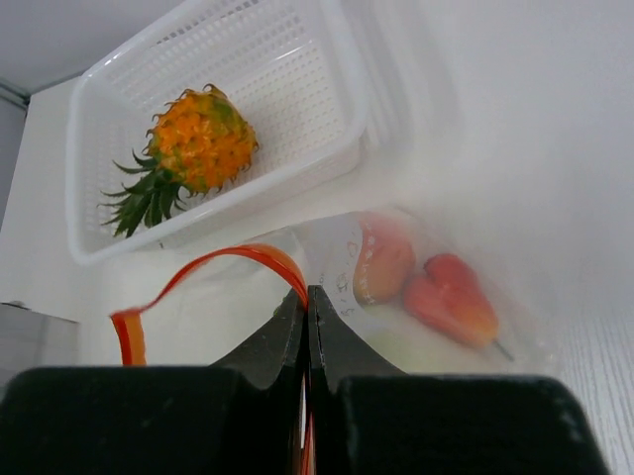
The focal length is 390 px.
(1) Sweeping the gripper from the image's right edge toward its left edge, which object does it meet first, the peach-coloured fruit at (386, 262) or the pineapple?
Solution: the peach-coloured fruit
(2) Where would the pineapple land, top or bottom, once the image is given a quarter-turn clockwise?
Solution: top
